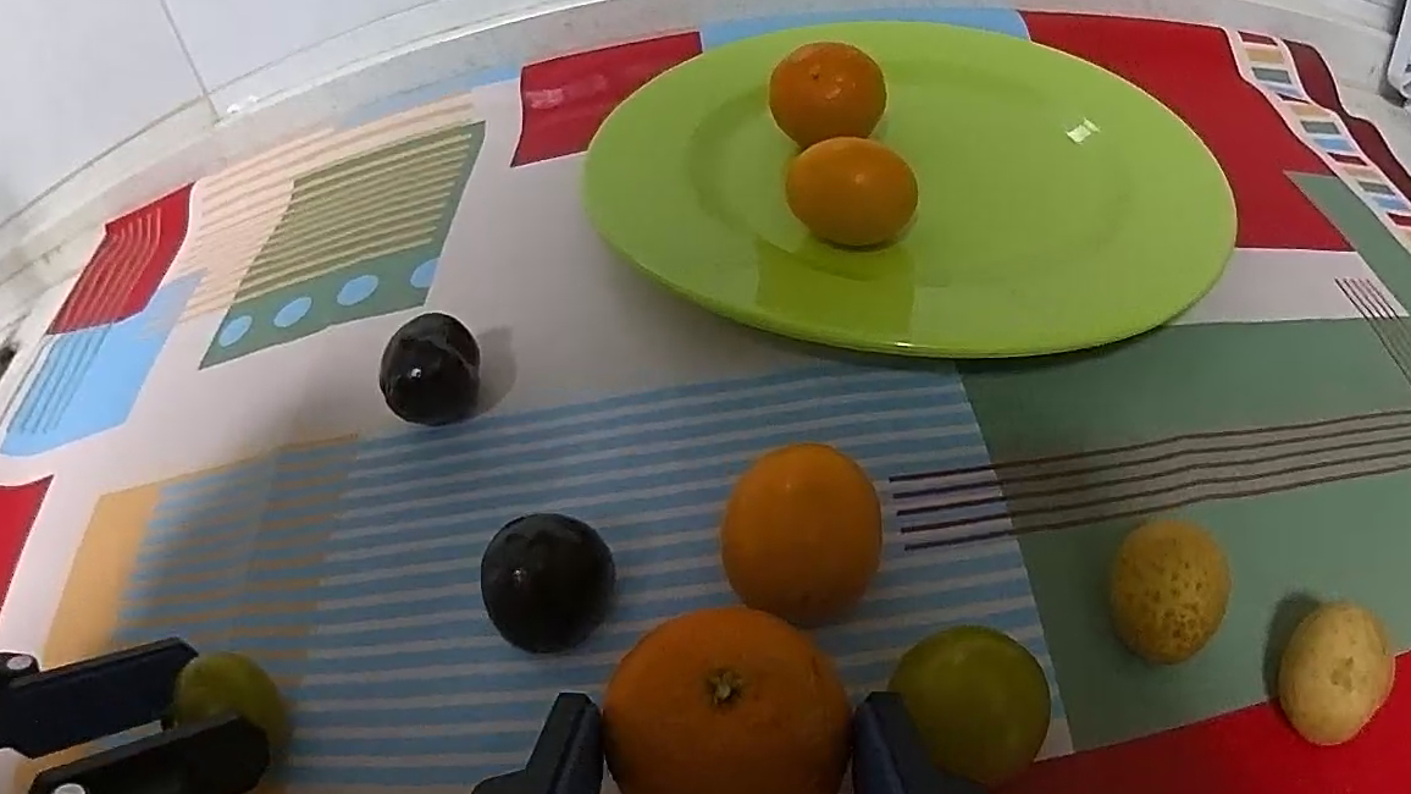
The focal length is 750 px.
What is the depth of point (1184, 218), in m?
0.188
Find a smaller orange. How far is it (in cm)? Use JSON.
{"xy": [800, 522], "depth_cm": 13.4}
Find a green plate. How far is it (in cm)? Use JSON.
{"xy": [1078, 219], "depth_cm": 20.5}
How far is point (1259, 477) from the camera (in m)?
0.153
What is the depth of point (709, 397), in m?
0.188
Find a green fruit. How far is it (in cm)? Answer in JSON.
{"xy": [975, 687], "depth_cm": 11.5}
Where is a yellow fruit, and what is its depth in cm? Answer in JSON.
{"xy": [1173, 572], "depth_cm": 12.1}
